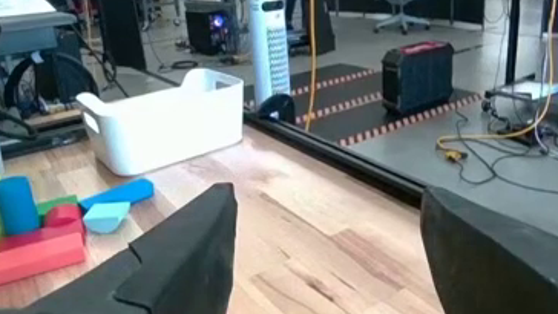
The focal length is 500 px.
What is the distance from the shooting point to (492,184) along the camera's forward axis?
243.5 cm

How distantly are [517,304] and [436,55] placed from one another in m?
3.59

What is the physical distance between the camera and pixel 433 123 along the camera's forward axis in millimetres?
3271

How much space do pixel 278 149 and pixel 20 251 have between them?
12.92 inches

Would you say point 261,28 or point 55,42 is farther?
point 261,28

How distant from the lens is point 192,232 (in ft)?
0.28

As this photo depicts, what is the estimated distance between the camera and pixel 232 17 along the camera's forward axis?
5083 mm

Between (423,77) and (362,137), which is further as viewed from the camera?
(423,77)

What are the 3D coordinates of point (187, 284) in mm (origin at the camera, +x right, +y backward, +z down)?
(-14, -79, 20)

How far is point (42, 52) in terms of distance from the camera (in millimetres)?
1131

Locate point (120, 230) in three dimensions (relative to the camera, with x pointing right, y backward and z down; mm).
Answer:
(-154, -489, 71)

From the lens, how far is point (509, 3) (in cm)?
321.2

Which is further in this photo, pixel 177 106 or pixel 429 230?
pixel 177 106

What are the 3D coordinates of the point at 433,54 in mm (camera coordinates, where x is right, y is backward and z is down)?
(1075, -3411, -718)

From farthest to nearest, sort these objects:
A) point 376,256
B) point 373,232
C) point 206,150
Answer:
point 206,150, point 373,232, point 376,256

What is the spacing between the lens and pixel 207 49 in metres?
5.12

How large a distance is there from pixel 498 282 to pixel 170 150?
57.5 centimetres

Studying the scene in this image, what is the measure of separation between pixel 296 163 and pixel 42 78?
79.9cm

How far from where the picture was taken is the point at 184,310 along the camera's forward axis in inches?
3.08

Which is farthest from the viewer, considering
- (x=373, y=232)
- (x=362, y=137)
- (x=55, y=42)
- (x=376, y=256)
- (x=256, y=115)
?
(x=362, y=137)

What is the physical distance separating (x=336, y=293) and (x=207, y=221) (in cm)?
31.2

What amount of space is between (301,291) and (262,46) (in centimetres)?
192.6

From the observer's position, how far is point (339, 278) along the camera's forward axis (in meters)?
0.40
